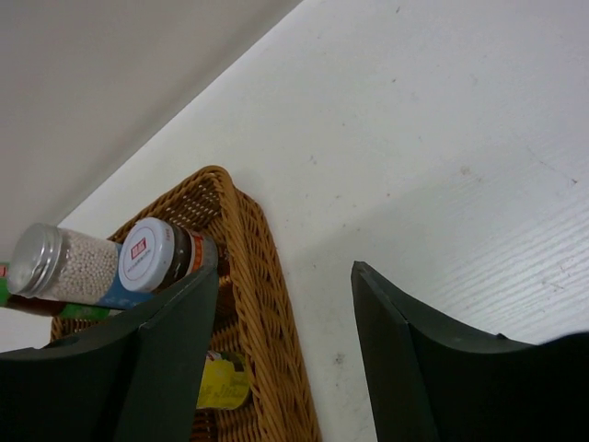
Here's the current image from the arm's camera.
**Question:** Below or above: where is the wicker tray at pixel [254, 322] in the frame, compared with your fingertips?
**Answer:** The wicker tray at pixel [254, 322] appears below the fingertips in the frame.

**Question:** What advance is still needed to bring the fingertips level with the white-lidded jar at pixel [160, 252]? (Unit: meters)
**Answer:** Roughly 0.080 meters.

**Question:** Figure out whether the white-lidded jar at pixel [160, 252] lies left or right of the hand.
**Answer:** Going by the photo, left.

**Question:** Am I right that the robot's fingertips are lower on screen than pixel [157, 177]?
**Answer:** Yes.

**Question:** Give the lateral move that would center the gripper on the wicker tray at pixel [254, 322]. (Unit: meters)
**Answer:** Looks like 0.024 meters left.

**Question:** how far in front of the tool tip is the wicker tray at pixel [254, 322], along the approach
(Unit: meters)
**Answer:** That'd be 0.030 meters.

